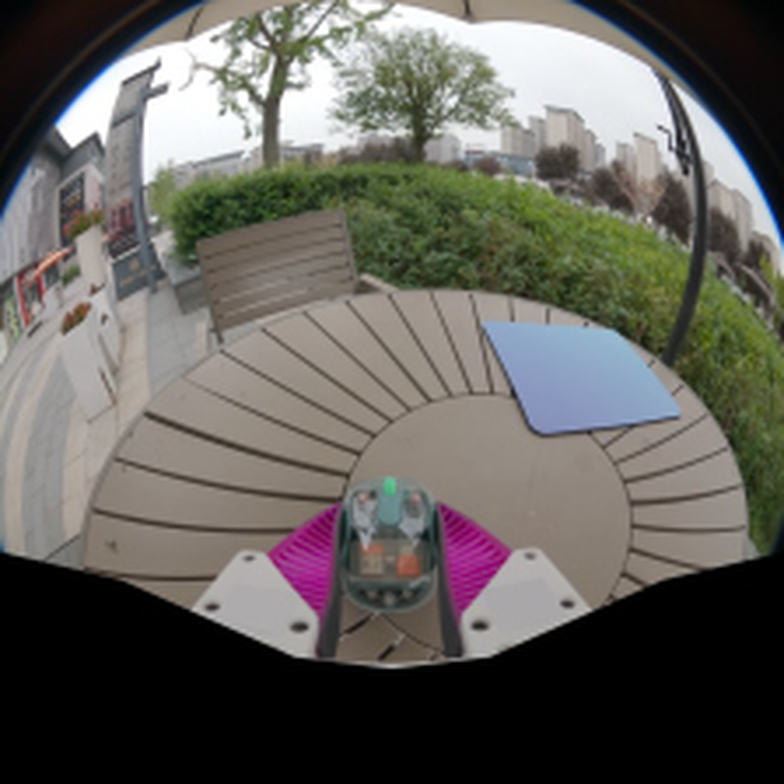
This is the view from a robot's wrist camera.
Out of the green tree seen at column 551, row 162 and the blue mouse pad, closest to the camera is the blue mouse pad.
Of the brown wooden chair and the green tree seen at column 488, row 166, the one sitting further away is the green tree.
